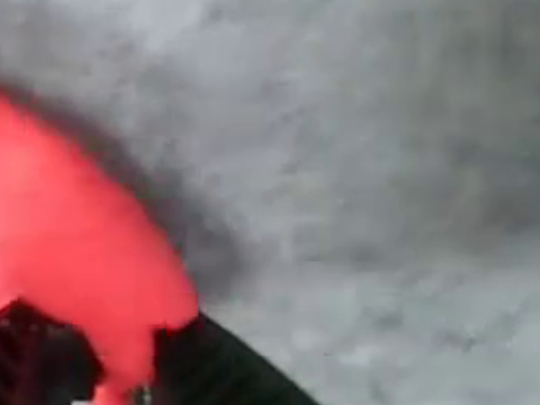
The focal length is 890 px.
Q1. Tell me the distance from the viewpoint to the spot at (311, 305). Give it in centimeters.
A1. The spot at (311, 305) sits about 12.8cm away.

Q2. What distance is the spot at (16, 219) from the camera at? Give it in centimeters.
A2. Close to 10.8cm.

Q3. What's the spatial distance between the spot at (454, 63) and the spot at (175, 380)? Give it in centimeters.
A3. About 5.1cm.

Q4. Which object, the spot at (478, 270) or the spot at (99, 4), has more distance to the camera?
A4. The spot at (478, 270) is further away.

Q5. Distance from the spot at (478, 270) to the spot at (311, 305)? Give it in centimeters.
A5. My estimate is 2.3cm.

